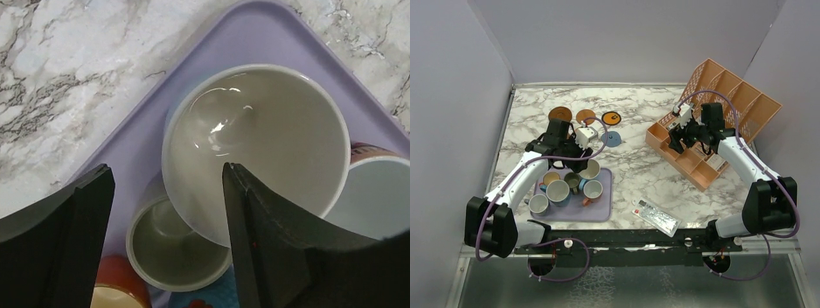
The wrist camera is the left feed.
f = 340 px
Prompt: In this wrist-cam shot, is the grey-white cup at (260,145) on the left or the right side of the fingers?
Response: right

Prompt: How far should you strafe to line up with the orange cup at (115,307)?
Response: left 0.036 m

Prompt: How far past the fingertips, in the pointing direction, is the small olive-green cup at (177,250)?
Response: 0.009 m

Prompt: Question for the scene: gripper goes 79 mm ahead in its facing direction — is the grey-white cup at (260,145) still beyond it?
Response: nope

